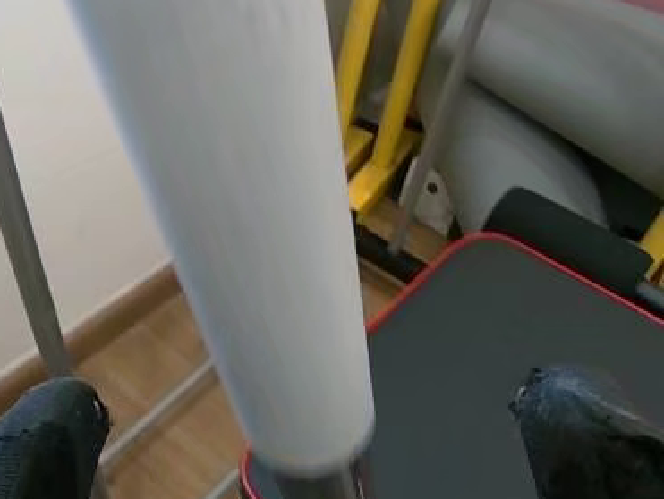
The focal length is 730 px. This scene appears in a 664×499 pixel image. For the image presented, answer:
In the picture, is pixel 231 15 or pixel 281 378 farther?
pixel 281 378

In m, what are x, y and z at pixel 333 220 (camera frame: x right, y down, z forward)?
(0.000, -0.003, 0.073)

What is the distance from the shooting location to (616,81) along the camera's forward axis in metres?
1.002

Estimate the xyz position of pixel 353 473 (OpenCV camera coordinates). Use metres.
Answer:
(0.003, 0.032, 0.102)

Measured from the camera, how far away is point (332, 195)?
0.071 meters

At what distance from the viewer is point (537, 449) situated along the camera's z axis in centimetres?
9.6

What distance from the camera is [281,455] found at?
0.094 metres

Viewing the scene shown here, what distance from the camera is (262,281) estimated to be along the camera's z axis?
2.81 inches

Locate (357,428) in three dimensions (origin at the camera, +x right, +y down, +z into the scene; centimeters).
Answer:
(0.3, 2.4, 9.7)

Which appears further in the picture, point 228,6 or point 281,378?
point 281,378

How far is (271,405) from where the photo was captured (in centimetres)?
8.6

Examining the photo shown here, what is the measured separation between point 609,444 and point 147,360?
0.948m

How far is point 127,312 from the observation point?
99.7 cm

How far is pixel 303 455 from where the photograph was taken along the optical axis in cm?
9.4

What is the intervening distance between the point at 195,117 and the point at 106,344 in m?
0.972

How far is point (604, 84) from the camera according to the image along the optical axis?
3.297 ft

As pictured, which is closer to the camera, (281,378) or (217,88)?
(217,88)

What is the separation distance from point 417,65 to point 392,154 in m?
0.151

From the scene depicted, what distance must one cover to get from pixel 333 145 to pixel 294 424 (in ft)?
0.123

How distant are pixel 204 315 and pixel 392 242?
1081 millimetres

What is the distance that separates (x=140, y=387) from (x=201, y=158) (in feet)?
3.077
